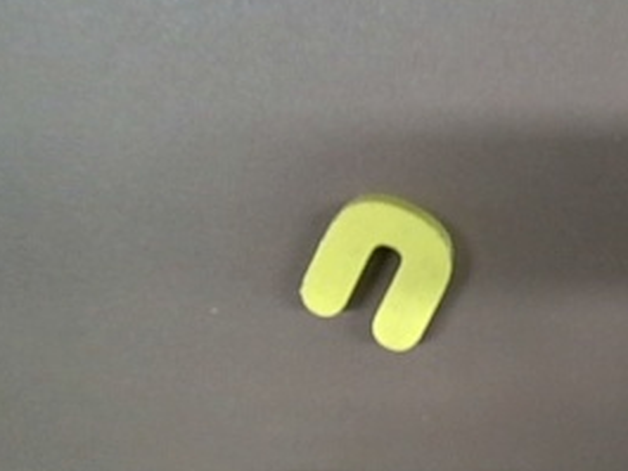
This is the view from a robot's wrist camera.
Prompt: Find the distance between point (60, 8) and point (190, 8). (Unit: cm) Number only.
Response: 2.3

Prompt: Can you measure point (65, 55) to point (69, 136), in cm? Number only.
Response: 1.4

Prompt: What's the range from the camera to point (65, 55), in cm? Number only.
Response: 17.4

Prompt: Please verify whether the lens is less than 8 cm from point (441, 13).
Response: No

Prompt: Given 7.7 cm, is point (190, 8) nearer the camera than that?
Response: No

